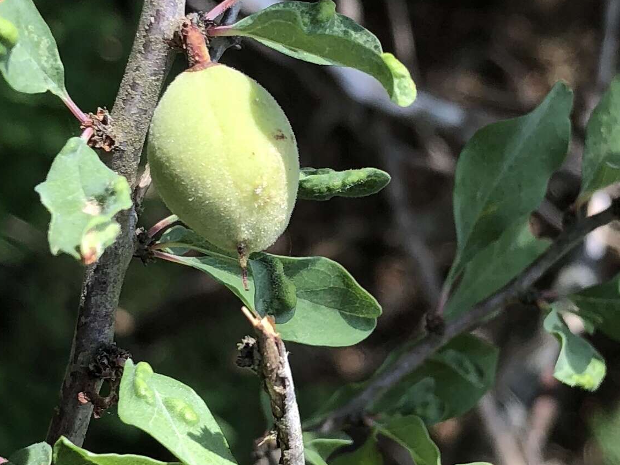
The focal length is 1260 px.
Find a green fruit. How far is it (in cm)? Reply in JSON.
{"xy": [224, 160], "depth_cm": 14.9}
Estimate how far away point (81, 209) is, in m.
0.139
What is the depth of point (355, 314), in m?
0.175
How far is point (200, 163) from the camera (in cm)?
14.9
